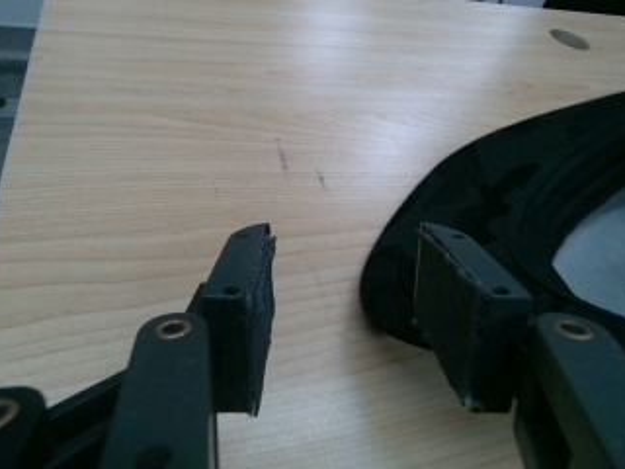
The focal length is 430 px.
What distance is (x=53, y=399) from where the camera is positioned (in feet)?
0.489

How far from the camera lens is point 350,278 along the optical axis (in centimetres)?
21.3

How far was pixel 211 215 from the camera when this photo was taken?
0.220 m

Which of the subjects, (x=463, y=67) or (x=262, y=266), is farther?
(x=463, y=67)

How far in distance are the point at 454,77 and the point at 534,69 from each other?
0.110 meters

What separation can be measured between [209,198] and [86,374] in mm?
105

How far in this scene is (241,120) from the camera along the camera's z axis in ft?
0.910

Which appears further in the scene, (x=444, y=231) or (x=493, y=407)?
(x=444, y=231)

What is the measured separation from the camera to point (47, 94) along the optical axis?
0.255m

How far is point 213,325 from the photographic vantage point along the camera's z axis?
75 millimetres

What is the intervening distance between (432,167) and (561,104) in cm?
19.3

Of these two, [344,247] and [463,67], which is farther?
[463,67]

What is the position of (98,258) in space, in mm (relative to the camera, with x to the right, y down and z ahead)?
(-97, 11, 190)

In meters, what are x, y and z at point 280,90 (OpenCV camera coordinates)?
(-0.024, -0.104, 0.308)

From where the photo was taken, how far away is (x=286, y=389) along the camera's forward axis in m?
0.169

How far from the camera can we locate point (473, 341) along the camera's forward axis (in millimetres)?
76

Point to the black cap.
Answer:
(514, 186)

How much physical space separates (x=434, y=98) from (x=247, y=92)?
15.4 cm
